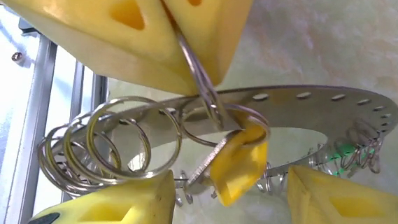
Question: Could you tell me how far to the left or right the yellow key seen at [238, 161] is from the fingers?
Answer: right by 0.2 cm

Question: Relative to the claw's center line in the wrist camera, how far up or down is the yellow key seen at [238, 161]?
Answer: up by 1.2 cm

